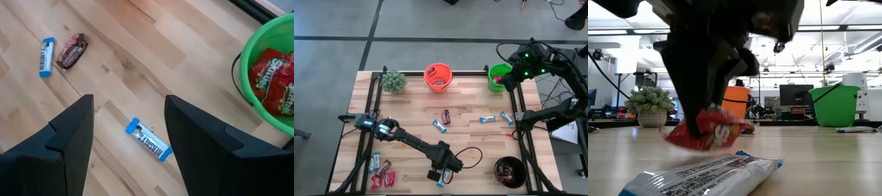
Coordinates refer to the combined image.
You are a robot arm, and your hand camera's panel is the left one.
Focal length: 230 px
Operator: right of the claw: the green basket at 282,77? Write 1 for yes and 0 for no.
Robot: 1
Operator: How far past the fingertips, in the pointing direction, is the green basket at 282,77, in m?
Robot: 0.241
